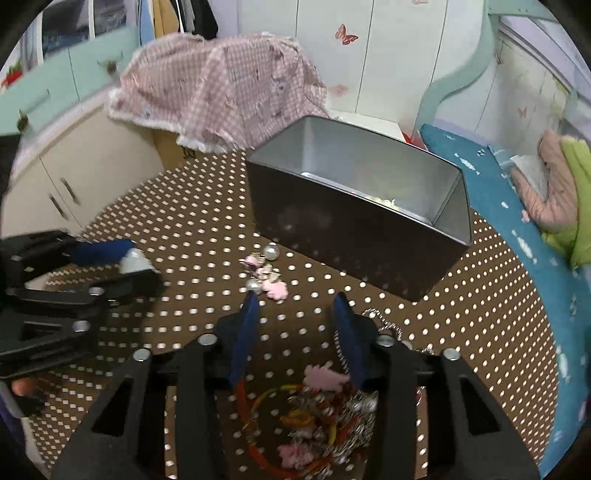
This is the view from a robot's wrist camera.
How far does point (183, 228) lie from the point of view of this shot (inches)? About 7.3 inches
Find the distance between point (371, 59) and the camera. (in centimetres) About 90.8 centimetres
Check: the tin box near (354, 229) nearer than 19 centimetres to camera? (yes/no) Yes
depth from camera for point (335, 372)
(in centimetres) About 11.7 centimetres
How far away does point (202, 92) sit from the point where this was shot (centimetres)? About 52.1 centimetres
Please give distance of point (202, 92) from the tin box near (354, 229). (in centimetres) About 65.2 centimetres
